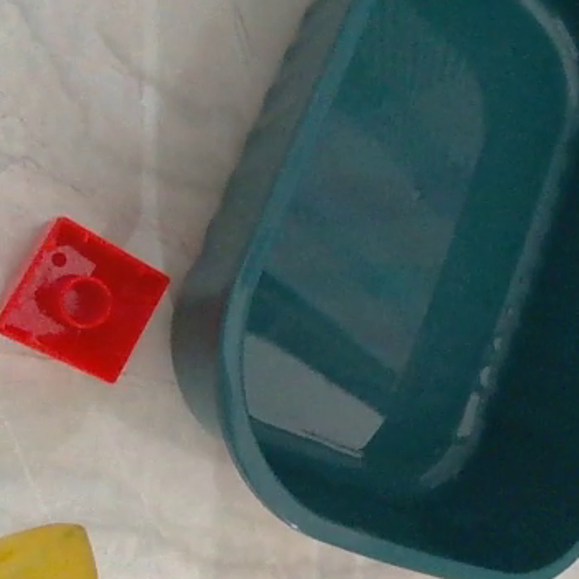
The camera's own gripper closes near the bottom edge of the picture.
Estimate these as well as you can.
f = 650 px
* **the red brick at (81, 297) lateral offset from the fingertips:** 2.8 inches left.
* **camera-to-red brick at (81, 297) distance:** 6.5 inches.
